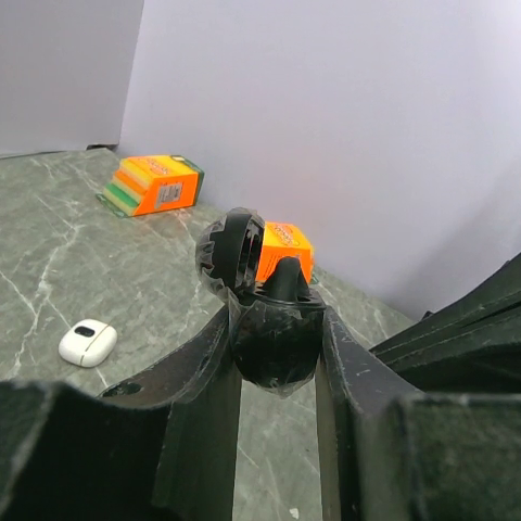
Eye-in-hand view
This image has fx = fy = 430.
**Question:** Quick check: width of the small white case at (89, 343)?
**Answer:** approx. 4.4 cm

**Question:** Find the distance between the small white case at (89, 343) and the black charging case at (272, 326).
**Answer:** approx. 37.5 cm

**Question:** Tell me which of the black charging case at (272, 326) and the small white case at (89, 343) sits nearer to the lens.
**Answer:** the black charging case

